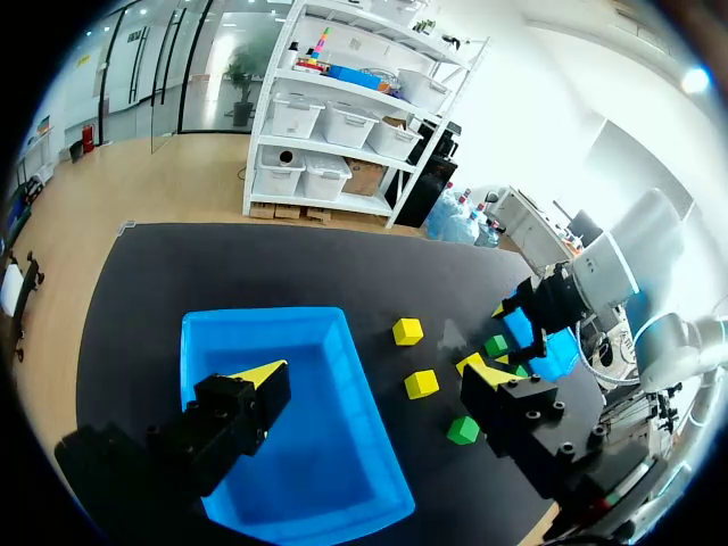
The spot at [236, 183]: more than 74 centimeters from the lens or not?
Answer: Yes.
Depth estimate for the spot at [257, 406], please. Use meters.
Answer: 0.078 meters.
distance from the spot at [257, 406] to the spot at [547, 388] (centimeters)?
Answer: 11.2 centimeters.
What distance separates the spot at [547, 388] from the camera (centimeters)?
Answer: 6.4 centimeters.
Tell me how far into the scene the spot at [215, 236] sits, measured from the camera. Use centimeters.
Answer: 32.8 centimeters.
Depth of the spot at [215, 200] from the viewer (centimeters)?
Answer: 136.4 centimeters.
